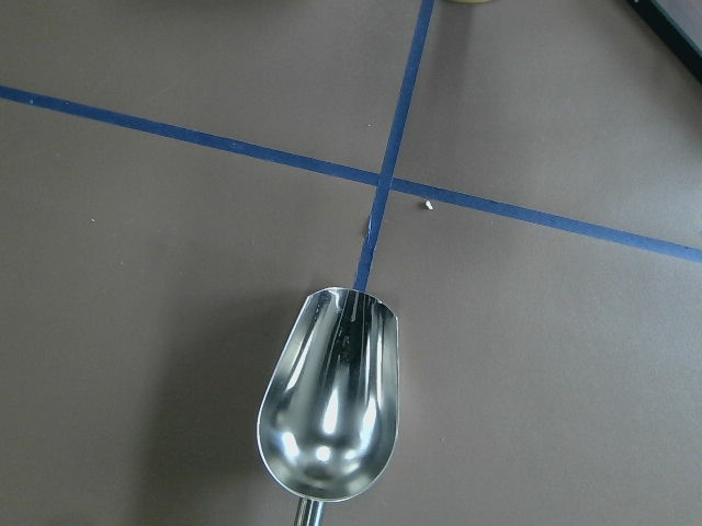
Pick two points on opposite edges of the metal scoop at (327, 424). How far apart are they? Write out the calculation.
Physical size ≈ 14.9 cm
Endpoints: (327, 288), (327, 501)
Size in the image = 501 − 288 = 213 px
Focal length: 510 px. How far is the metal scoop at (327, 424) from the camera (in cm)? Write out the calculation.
Depth = focal length × physical size ÷ size in the image = 510 × 14.9 ÷ 213 = 35.7 cm
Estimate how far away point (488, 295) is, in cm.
40.2
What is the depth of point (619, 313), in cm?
40.3
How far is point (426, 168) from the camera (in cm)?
40.7
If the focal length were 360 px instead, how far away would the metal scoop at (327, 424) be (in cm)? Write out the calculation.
Depth = focal length × physical size ÷ size in the image = 360 × 14.9 ÷ 213 = 25.2 cm
